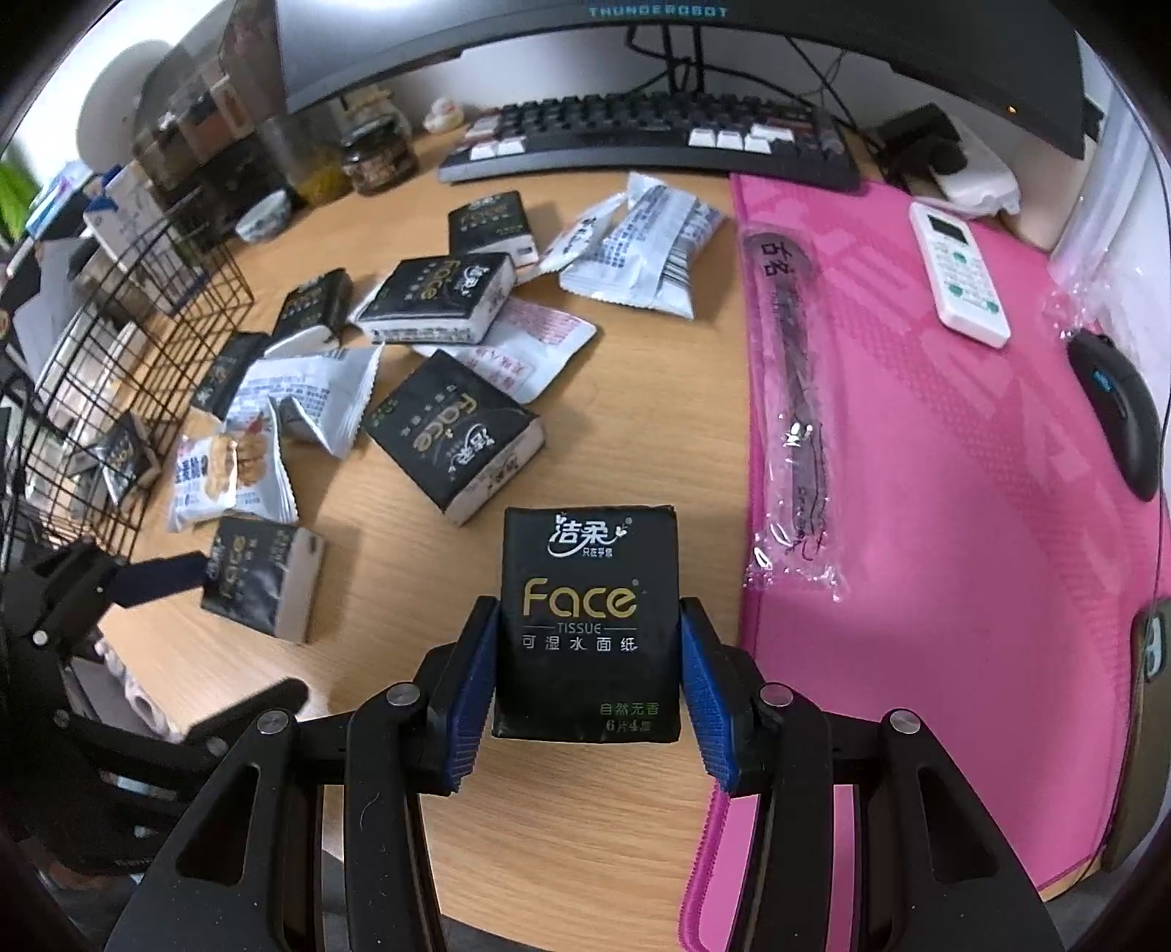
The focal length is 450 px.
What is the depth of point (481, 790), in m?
0.125
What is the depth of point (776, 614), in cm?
13.3
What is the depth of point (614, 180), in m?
0.253
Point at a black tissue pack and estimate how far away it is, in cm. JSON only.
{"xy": [587, 663], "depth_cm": 10.4}
